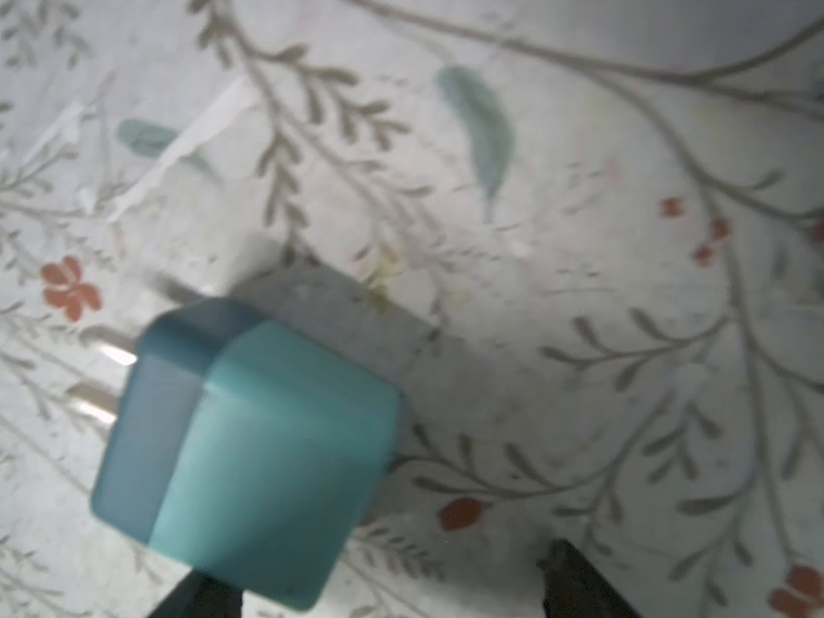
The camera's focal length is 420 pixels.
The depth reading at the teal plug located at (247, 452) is 7.0 centimeters.
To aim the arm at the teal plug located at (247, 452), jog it 2.4 centimeters to the left and 3.8 centimeters up.
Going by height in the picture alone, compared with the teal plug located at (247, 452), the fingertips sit lower.
